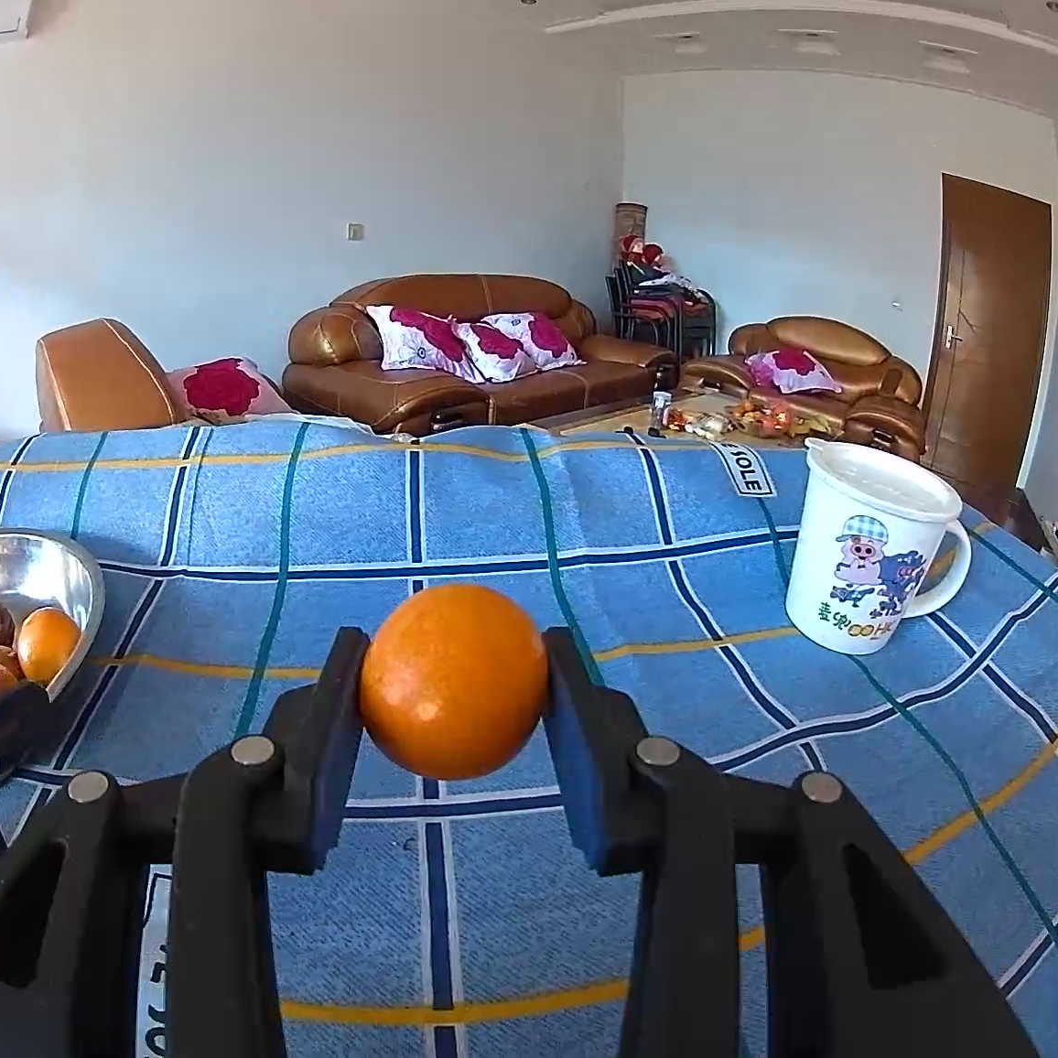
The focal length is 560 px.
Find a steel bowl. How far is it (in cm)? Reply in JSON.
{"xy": [23, 568], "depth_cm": 27.9}
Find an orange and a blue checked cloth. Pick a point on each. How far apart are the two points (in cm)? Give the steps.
Orange: pixel (455, 675), depth: about 9.4 cm
Blue checked cloth: pixel (425, 952), depth: about 12.8 cm
Gap across the image: about 10.6 cm
Depth gap = 12.8 - 9.4 = 3.4 cm
Total distance = sqrt(gap across the image^2 + depth gap^2) = sqrt(10.6^2 + 3.4^2) = 11.1 cm
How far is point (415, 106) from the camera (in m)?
2.63
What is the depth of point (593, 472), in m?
0.36
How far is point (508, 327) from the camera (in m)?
2.88
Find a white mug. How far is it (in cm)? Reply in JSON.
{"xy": [878, 518], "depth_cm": 21.7}
